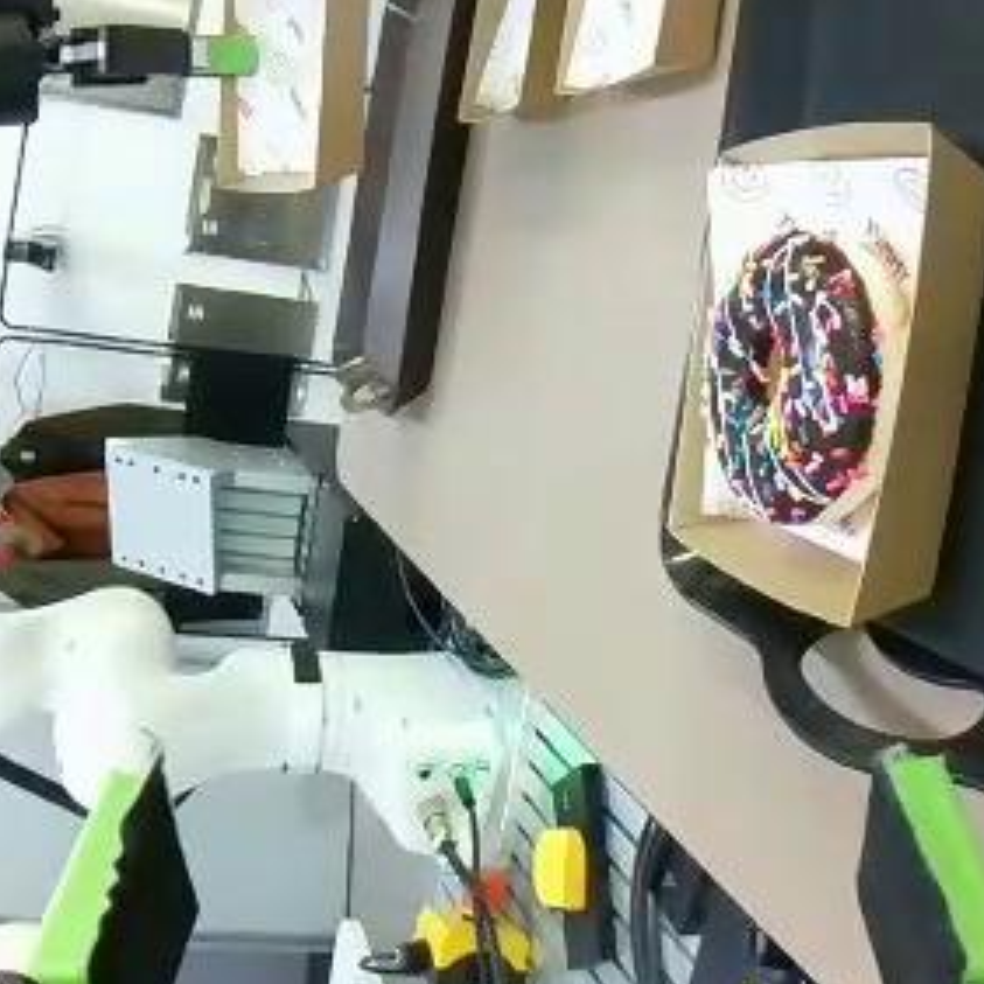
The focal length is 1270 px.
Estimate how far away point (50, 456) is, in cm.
410.0
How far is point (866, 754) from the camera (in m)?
0.34
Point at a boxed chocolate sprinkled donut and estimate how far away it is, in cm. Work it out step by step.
Pixel: (845, 260)
Edge pixels: (799, 610), (859, 127)
Size in pixels = √((859 − 799)² + (610 − 127)²) = 487 px
Physical size ≈ 15.1 cm
Depth = focal length × physical size ÷ size in pixels = 1270 × 15.1 ÷ 487 = 39.4 cm
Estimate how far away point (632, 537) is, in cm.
59.1
